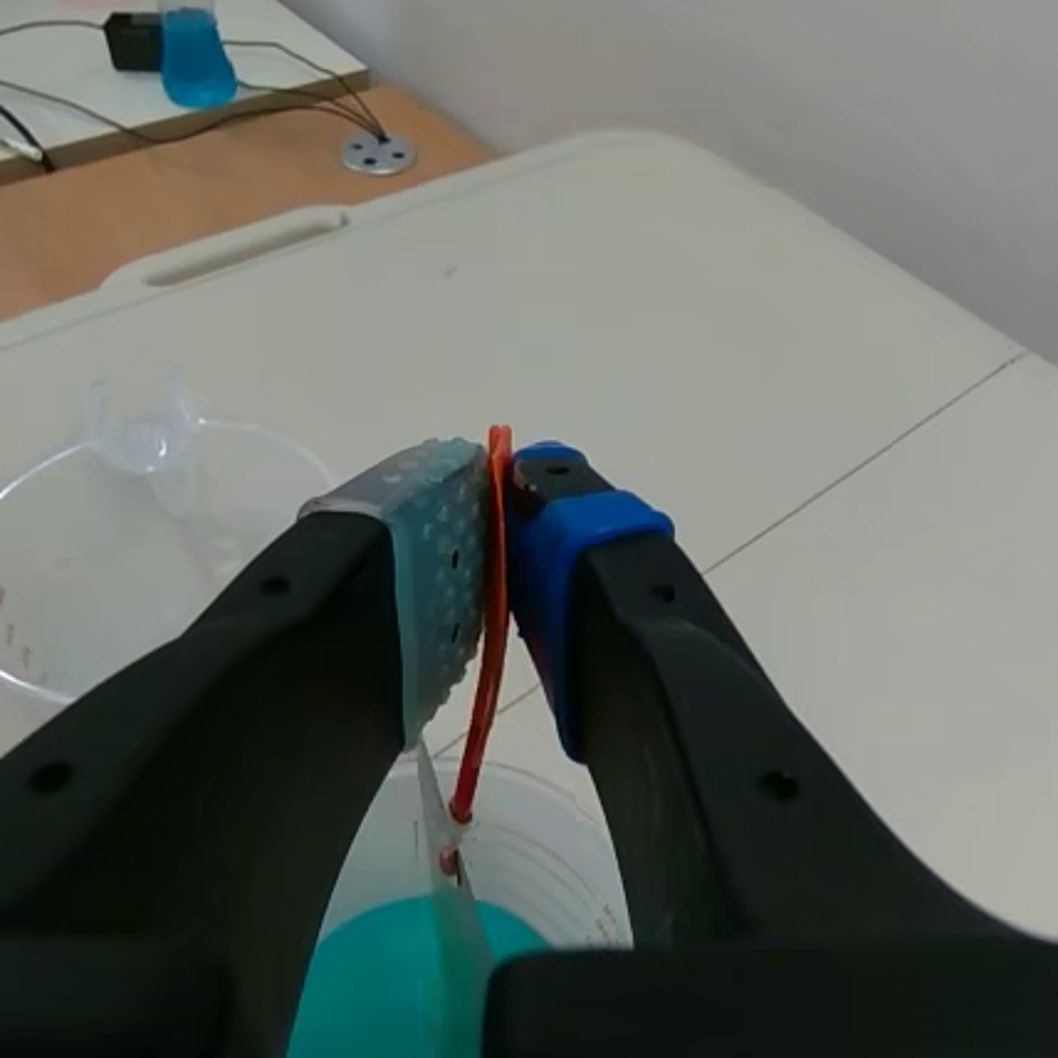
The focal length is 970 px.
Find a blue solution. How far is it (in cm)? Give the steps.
Location: (198, 75)
Opposite edges: (198, 8), (198, 107)
Size in the image = 107 − 8 = 99 px
Real size ≈ 9.0 cm
Distance = focal length × real size / size in the image = 970 × 9.0 / 99 = 88.2 cm
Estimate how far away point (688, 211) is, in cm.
52.9
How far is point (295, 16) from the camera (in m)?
1.09
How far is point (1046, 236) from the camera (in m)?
0.58
